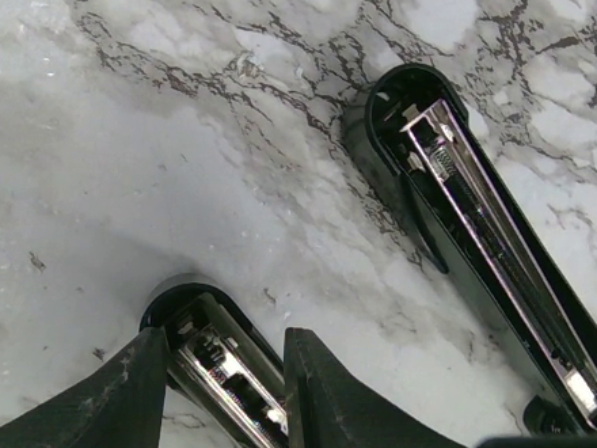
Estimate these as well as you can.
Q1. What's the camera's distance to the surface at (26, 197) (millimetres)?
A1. That's 159mm.

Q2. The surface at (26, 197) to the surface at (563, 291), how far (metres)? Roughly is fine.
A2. 0.16m or so.

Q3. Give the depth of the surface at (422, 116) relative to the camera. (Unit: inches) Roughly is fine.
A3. 6in, roughly.

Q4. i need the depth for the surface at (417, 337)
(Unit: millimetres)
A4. Around 201mm.

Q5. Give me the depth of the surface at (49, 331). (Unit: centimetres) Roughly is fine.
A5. Approximately 17cm.

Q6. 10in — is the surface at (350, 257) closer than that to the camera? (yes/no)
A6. Yes

